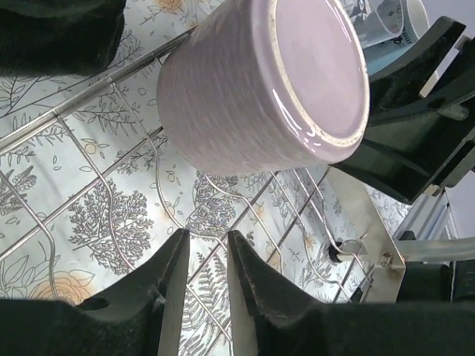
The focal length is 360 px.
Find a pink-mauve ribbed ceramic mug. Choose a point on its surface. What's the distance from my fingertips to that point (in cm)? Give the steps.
Where the fingertips would meet: pixel (203, 242), depth ≈ 14.9 cm
Pink-mauve ribbed ceramic mug: pixel (263, 92), depth ≈ 15.3 cm
Ahead = object depth − fingertip depth = 15.3 − 14.9 = 0.4 cm
Right of the fingertips ≈ 2.5 cm
Down from the fingertips ≈ -6.3 cm
Distance = √(ahead² + right² + down²) = √(0.4² + 2.5² + (-6.3)²) = 6.8 cm
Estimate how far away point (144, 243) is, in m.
0.253
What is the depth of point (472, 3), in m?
0.534
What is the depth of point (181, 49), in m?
0.194
